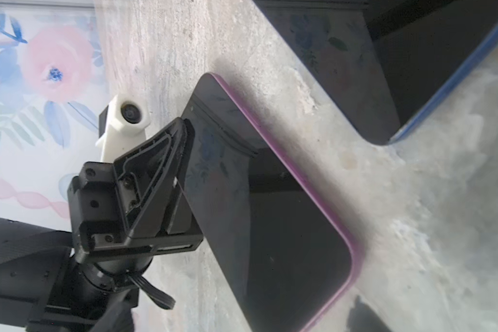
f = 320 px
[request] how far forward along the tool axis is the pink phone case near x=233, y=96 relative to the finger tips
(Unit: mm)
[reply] Approx. 132 millimetres.
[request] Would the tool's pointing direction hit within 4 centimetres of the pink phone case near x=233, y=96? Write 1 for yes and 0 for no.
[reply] 1
